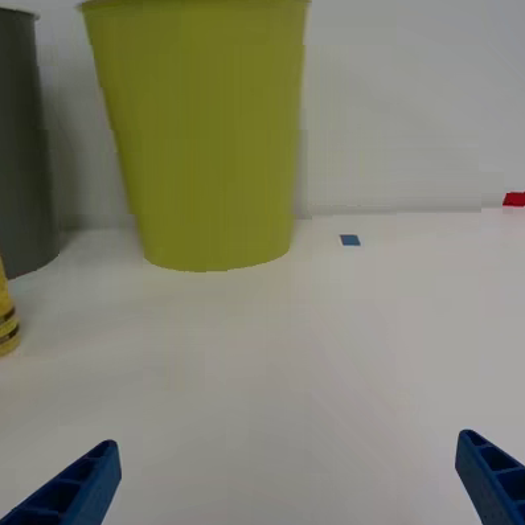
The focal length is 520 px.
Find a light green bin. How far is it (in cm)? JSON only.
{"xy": [204, 115], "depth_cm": 42.2}
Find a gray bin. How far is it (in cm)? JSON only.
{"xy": [9, 135], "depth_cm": 45.0}
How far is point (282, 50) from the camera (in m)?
0.426
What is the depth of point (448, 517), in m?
0.217
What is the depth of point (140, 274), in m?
0.490
